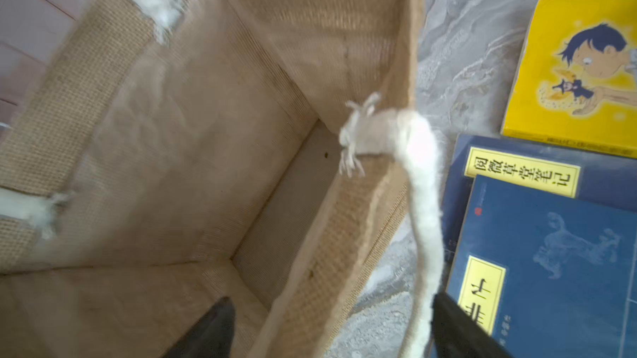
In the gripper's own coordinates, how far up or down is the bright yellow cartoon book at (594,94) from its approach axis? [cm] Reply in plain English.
Shift 4.7 centimeters up.
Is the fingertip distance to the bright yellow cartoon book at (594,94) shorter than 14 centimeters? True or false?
false
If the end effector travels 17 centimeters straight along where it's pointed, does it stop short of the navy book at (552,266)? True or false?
false
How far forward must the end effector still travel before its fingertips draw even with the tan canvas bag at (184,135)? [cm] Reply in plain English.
The tan canvas bag at (184,135): 12.8 centimeters.
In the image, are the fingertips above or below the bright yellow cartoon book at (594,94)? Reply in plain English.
The fingertips appear below the bright yellow cartoon book at (594,94) in the image.
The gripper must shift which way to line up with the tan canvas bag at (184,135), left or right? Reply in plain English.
My answer: left.
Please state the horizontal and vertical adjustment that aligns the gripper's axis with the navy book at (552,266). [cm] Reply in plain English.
It's 18.7 centimeters right and 7.2 centimeters down.
